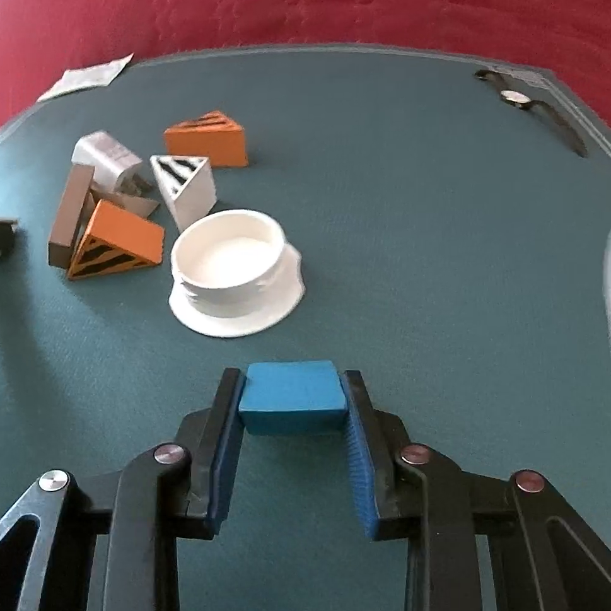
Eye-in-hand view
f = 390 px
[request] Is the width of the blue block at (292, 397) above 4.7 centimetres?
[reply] No.
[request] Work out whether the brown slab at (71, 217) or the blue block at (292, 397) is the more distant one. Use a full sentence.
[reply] Checking the brown slab at (71, 217) against the blue block at (292, 397), the farther from the camera turns out to be the brown slab.
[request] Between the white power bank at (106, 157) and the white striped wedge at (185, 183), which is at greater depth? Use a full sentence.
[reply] Seen from the camera, of the white power bank at (106, 157) and the white striped wedge at (185, 183) the further one is the white power bank.
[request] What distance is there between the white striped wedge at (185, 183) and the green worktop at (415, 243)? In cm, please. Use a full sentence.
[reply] As the crow flies, the white striped wedge at (185, 183) to the green worktop at (415, 243) is 12.4 centimetres.
